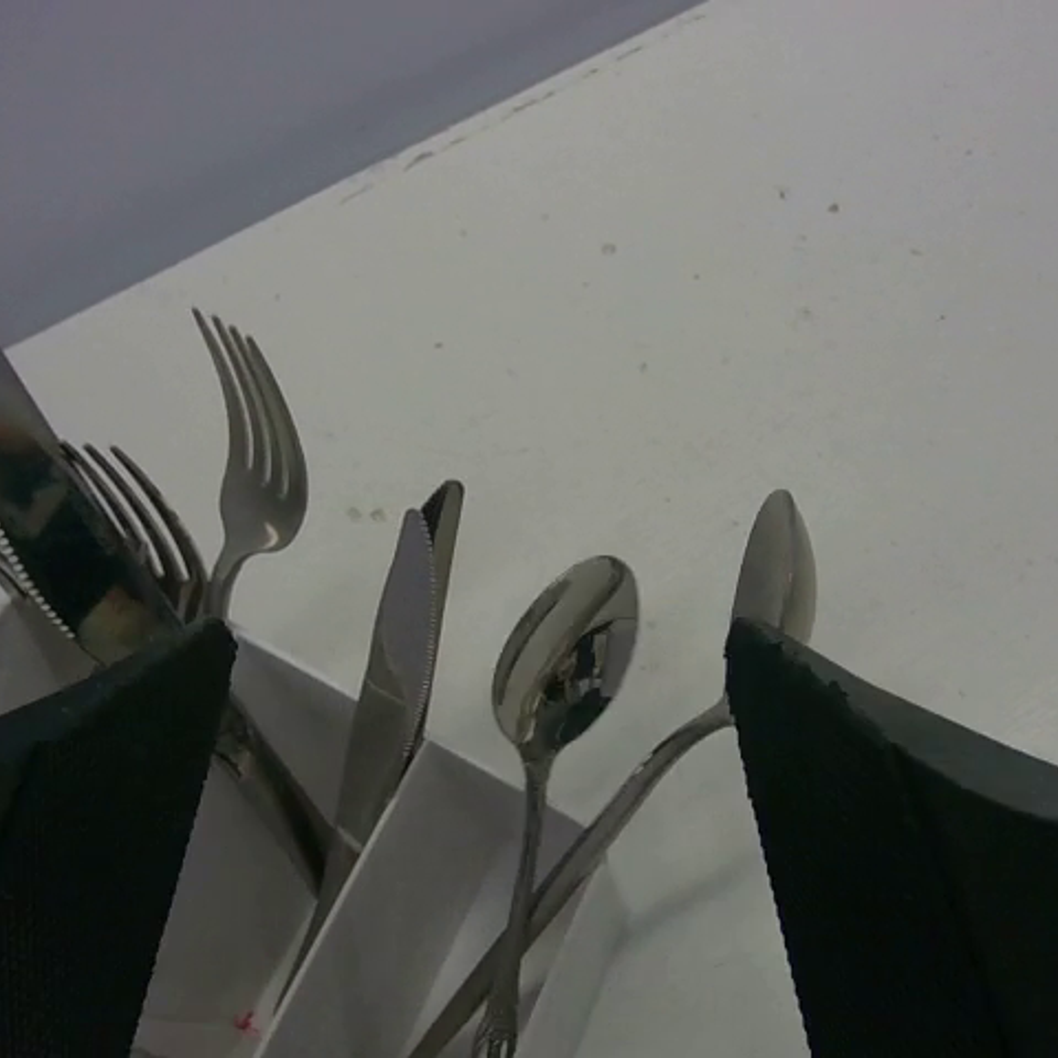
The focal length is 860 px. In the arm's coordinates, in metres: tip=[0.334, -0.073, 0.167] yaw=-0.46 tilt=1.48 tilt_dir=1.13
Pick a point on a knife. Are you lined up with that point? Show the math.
Knife: at (397, 682)
Spot straight below the gripper: (555, 820)
Gap right in the image ≈ -0.029 m
Gap up in the image ≈ 0.022 m
Image right, in the arm's axes = (cos(yaw), sin(yaw)) = (cos(-0.46), sin(-0.46)) = (0.896, -0.444)
Image up, in the arm's axes = (-sin(yaw), cos(yaw)) = (0.444, 0.896)
Move = gap right × image right + gap up × image up = -0.029 × (0.896, -0.444) + 0.022 × (0.444, 0.896) = (-0.016, 0.033) m
Target = tip + move = (0.334, -0.073) + (-0.016, 0.033) = (0.318, -0.040) m
Distance to move = √((-0.016)² + 0.033²) = 0.037 m
Lined up (within 0.02 m)? 0.037 ≥ 0.02, so no
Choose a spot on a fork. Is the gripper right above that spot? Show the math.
Fork: at (265, 468)
Spot straight below the gripper: (555, 820)
Gap right in the image ≈ -0.052 m
Gap up in the image ≈ 0.061 m
Image right, in the arm's axes = (cos(yaw), sin(yaw)) = (cos(-0.46), sin(-0.46)) = (0.896, -0.444)
Image up, in the arm's axes = (-sin(yaw), cos(yaw)) = (0.444, 0.896)
Move = gap right × image right + gap up × image up = -0.052 × (0.896, -0.444) + 0.061 × (0.444, 0.896) = (-0.020, 0.078) m
Target = tip + move = (0.334, -0.073) + (-0.020, 0.078) = (0.314, 0.005) m
Distance to move = √((-0.020)² + 0.078²) = 0.081 m
Lined up (within 0.02 m)? 0.081 ≥ 0.02, so no
